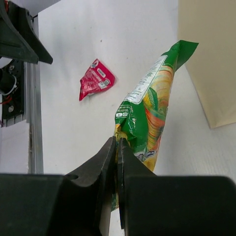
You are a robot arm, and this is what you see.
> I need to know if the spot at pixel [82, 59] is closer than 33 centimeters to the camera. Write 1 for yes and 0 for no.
0
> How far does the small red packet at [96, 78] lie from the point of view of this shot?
48.0 centimeters
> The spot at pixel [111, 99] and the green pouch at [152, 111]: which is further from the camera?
the spot at pixel [111, 99]
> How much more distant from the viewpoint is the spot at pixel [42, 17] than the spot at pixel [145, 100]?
52.1 centimeters
